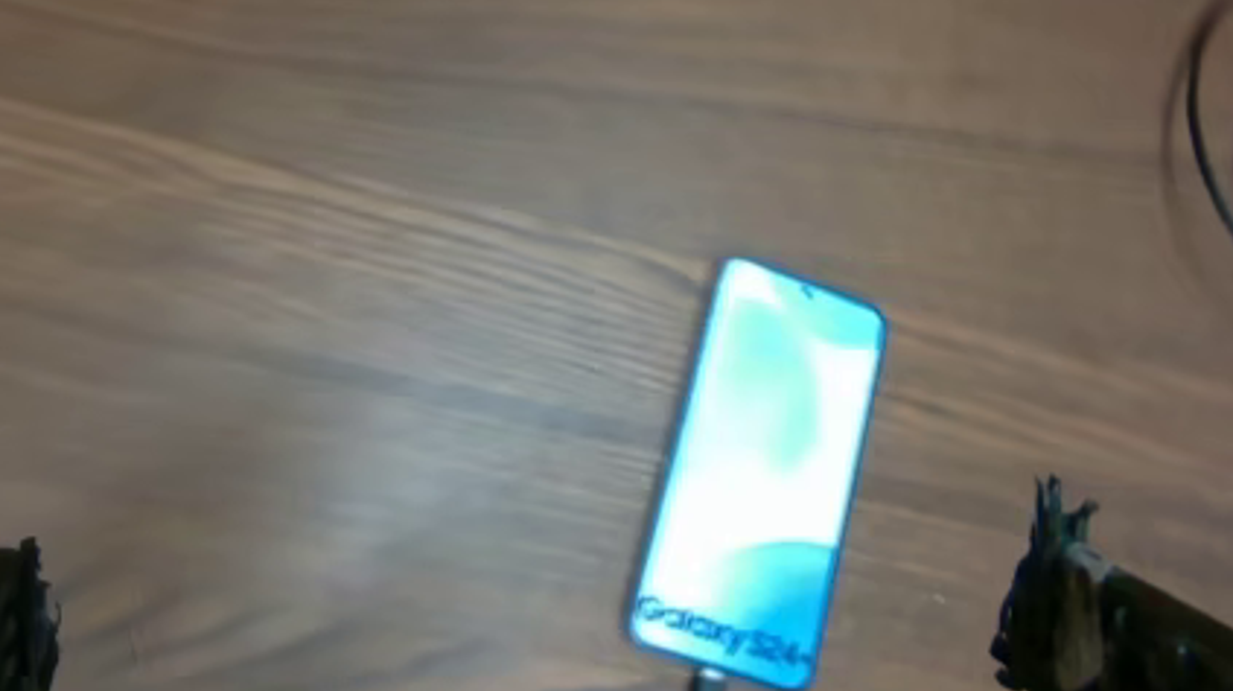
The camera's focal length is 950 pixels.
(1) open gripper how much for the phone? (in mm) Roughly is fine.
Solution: 73
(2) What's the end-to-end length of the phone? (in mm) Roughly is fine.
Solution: 154
